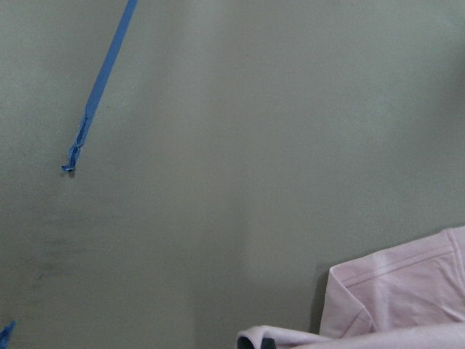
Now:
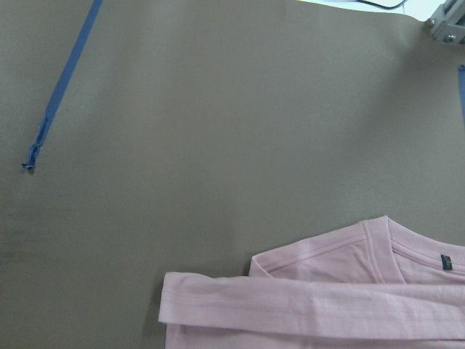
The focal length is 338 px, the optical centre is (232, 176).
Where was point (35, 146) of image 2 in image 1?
[76, 147]
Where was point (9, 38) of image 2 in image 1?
[45, 33]
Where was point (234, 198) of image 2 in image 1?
[295, 203]
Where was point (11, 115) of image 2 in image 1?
[49, 113]
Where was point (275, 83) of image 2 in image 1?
[334, 72]
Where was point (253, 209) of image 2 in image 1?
[317, 216]
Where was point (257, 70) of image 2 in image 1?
[312, 59]
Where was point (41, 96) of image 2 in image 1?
[80, 93]
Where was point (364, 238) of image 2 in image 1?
[451, 250]
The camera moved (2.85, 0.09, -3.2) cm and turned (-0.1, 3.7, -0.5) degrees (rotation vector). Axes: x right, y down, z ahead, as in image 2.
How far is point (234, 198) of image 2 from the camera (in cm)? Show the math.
In image 1: (295, 203)
Lens distortion: small
Corrected for the turn = (295, 203) rotated by (0.1, -3.7, 0.5) degrees = (272, 203)
Parallax in x = 272 - 234 = 38 px
Pixels from centre = 272 - 232 = 40 px
Depth = (focal length × move right - pixels from centre × move ahead) / parallax = (338 × 2.85 - 40 × (-3.2)) / 38 = (963.3 - (-128)) / 38 = 1091.3 / 38 = 28.7 cm
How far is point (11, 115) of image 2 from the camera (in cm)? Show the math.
In image 1: (49, 113)
Lens distortion: small
Corrected for the turn = (49, 113) rotated by (0.1, -3.7, 0.5) degrees = (20, 108)
Parallax in x = 20 - 11 = 9 px, too small to triangulate
Estimated depth ≈ 30.0 cm
